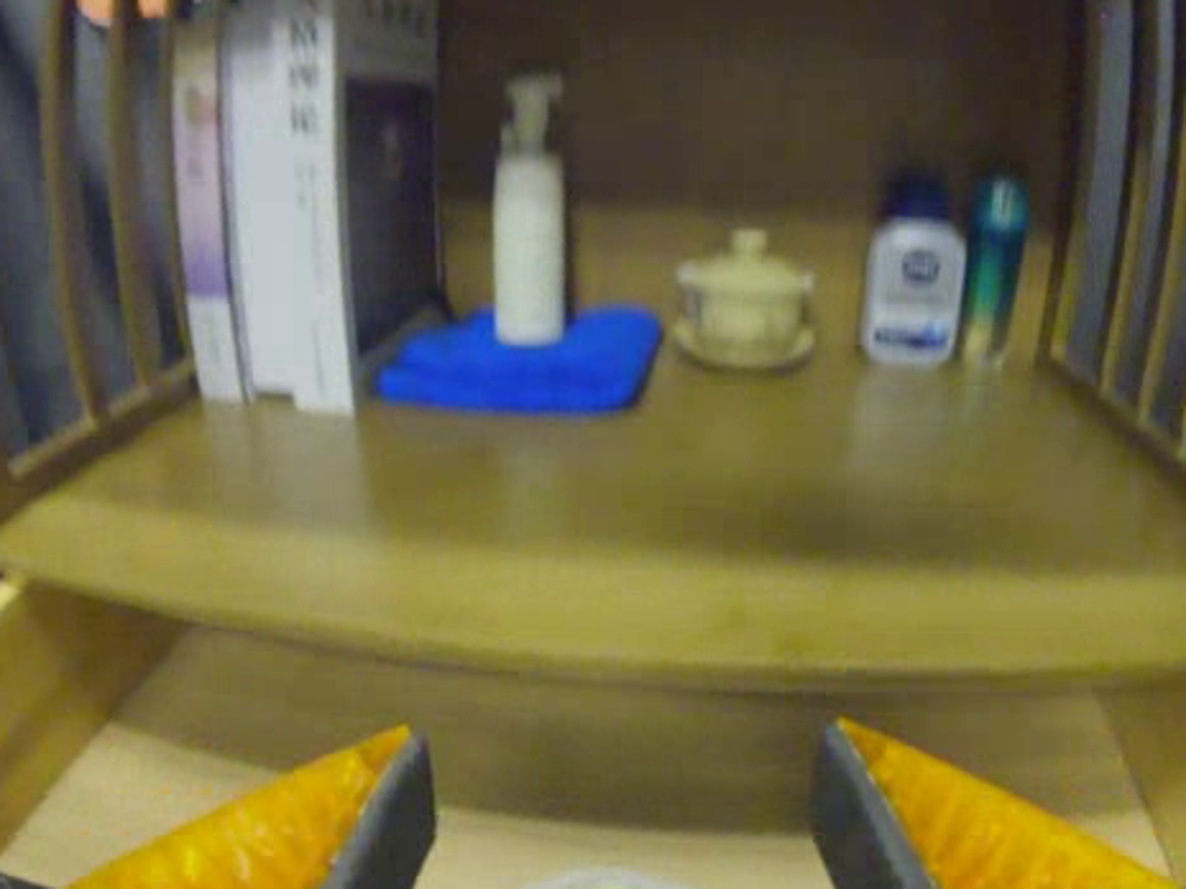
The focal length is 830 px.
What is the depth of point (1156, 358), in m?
0.373
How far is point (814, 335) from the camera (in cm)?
55.1
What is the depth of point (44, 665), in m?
0.269
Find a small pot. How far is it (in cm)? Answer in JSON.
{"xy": [739, 287], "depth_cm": 46.2}
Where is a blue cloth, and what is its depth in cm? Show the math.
Location: (456, 371)
Edge pixels: (392, 360), (650, 360)
Apparent span = 650 − 392 = 258 px
True span ≈ 14.2 cm
Distance = focal length × true span ÷ apparent span = 830 × 14.2 ÷ 258 = 45.7 cm
